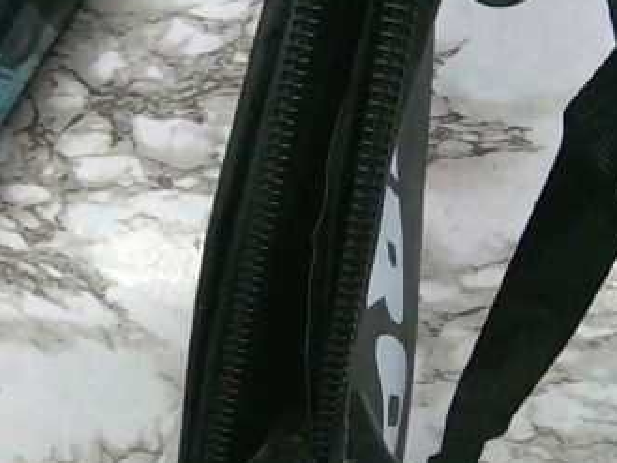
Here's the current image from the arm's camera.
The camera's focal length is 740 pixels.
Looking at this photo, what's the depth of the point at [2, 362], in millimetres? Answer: About 355 mm.
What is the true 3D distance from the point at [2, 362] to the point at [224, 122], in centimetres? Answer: About 15.5 cm.
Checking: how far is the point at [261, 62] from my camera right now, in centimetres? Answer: About 12.3 cm.
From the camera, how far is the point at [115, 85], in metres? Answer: About 0.361 m.
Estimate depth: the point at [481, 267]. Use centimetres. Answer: About 32.1 cm.
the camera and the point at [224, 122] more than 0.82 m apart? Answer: No.
